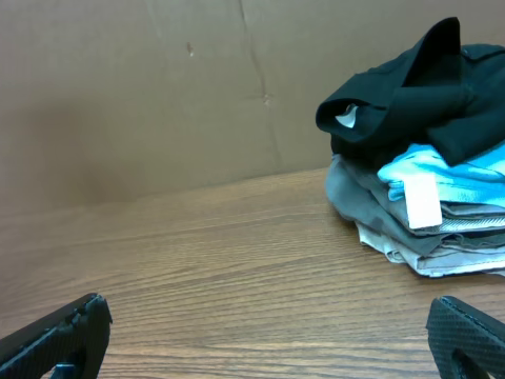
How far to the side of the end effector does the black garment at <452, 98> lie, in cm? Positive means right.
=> 16.9
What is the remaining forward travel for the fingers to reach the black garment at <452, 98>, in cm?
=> 25.0
